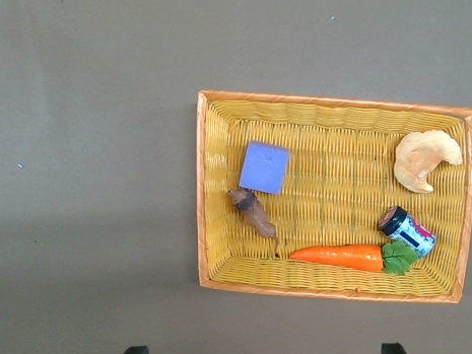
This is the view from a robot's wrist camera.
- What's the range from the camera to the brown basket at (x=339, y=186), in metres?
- 0.619 metres
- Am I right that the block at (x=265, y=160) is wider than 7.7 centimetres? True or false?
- False
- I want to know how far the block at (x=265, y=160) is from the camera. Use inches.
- 21.8 inches
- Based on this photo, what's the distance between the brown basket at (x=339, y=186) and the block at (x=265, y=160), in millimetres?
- 133 millimetres
